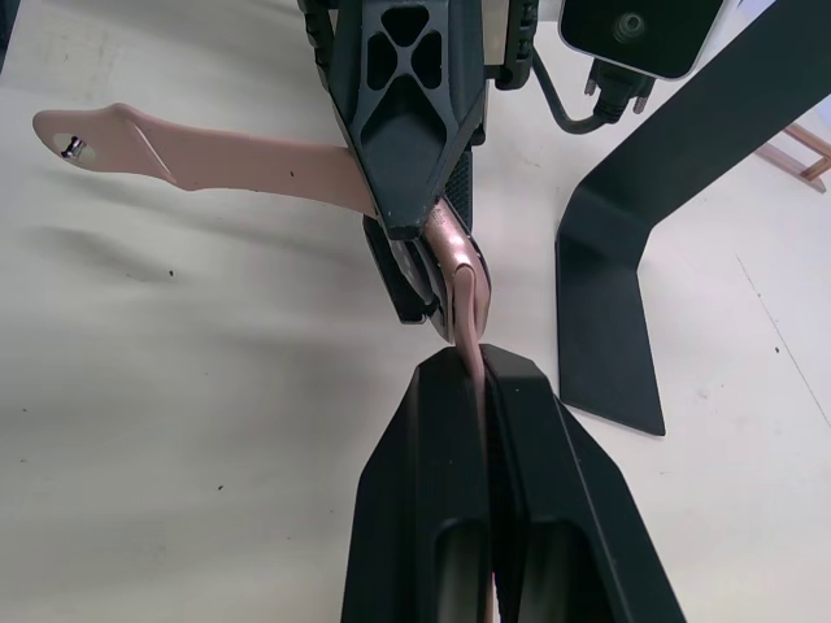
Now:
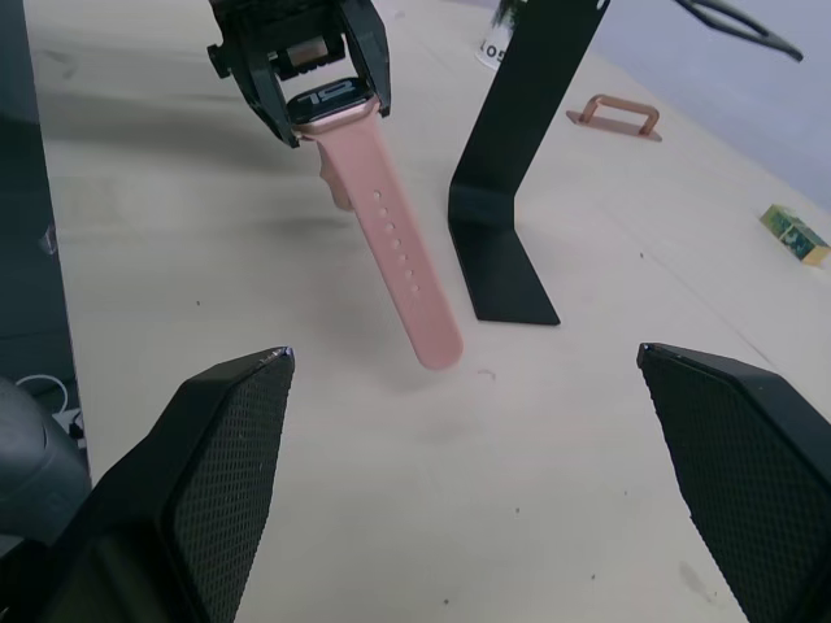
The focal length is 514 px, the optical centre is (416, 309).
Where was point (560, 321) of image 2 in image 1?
[665, 431]
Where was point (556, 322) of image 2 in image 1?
[660, 432]
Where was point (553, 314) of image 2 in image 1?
[659, 419]
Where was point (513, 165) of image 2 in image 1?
[672, 188]
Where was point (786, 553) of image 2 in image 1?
on the gripper
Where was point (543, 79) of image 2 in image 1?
[782, 83]
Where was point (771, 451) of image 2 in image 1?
on the gripper
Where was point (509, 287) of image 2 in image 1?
[611, 359]
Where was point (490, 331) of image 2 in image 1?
hidden
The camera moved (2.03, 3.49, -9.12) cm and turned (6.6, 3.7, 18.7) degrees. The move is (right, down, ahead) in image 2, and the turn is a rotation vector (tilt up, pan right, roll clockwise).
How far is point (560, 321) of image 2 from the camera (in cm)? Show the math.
Match in image 1: (665, 431)
Lens distortion: small
Without the rotation = (665, 431) rotated by (-6.6, -3.7, -18.7) degrees = (666, 408)
Shift in x = 666 − 560 = 106 px
Pixels from centre = 666 − 416 = 250 px
Depth = (focal length × move right − pixels from centre × move ahead) ÷ shift = (514 × 2.03 − 250 × (-9.12)) ÷ 106 = (1043.42 − (-2280)) ÷ 106 = 3323.42 ÷ 106 = 31.4 cm
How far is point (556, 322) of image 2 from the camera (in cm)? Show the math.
Match in image 1: (660, 432)
Lens distortion: small
Without the rotation = (660, 432) rotated by (-6.6, -3.7, -18.7) degrees = (662, 410)
Shift in x = 662 − 556 = 106 px
Pixels from centre = 662 − 416 = 246 px
Depth = (focal length × move right − pixels from centre × move ahead) ÷ shift = (514 × 2.03 − 246 × (-9.12)) ÷ 106 = (1043.42 − (-2243.52)) ÷ 106 = 3286.94 ÷ 106 = 31.0 cm
